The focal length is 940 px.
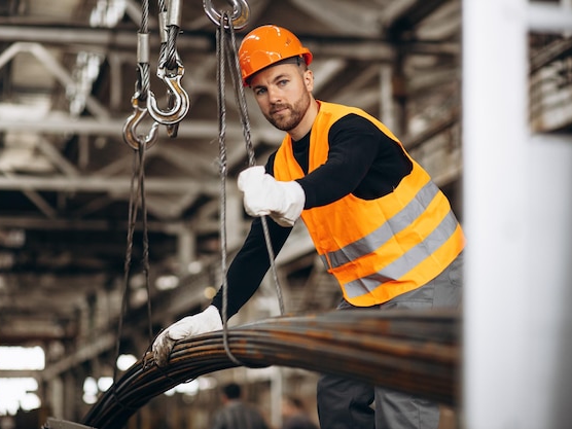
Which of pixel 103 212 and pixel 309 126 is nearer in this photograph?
pixel 309 126

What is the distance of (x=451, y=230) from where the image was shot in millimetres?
3541

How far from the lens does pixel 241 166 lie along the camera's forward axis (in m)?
21.1

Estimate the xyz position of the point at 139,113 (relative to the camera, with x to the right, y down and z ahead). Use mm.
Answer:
(-662, -456, 4254)

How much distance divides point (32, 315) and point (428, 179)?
41.5m

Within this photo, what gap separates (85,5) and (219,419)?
890 cm

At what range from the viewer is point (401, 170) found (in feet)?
11.1

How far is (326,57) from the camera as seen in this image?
13.7 meters

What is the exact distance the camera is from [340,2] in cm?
1441

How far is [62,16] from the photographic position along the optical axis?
17.0 m

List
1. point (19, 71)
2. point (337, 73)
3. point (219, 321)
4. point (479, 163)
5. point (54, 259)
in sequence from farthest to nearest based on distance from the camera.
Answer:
point (54, 259) → point (19, 71) → point (337, 73) → point (219, 321) → point (479, 163)

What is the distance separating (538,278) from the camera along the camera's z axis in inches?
68.7

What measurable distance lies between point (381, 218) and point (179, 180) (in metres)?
19.0

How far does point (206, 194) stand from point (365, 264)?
742 inches

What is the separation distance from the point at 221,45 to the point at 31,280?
34342 mm

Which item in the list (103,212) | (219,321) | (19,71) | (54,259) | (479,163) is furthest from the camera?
(54,259)

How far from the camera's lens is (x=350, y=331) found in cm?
220

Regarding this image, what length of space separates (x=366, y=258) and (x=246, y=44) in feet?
2.96

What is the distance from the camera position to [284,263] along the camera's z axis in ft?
63.2

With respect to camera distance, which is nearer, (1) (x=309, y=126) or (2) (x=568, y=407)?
(2) (x=568, y=407)

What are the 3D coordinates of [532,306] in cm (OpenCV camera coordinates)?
(45, 17, 172)

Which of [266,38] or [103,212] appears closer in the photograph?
[266,38]

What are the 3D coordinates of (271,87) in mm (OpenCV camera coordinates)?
(-54, -461, 3426)
